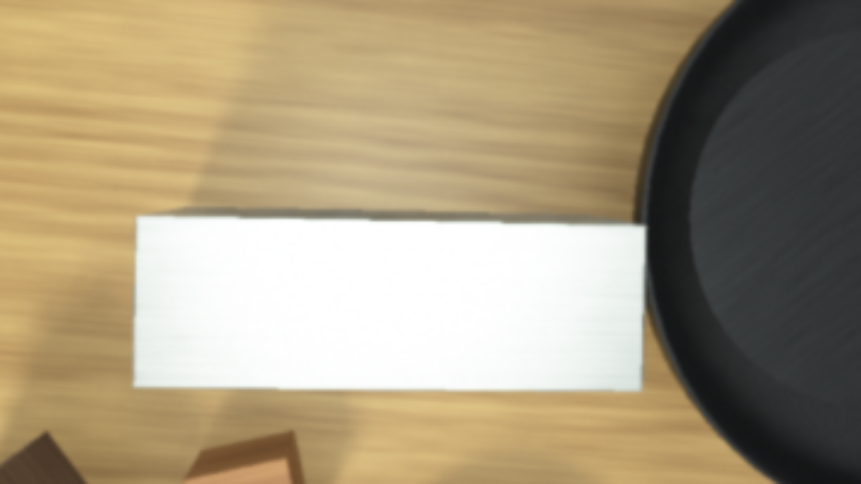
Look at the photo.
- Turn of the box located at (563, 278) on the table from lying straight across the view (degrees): 1
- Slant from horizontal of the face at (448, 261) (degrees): 0
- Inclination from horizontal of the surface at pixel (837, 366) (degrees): 0
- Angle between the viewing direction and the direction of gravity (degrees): 6
